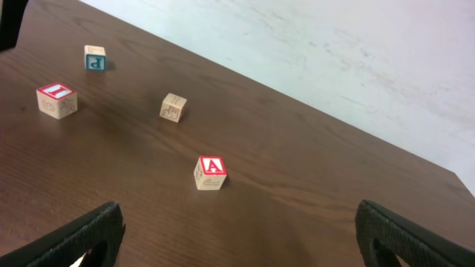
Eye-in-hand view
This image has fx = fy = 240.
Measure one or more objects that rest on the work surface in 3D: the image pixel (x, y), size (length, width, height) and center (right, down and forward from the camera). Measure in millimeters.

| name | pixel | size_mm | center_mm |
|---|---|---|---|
| wooden letter block | [210, 173] | [32, 29, 30] | [-36, 51, 301] |

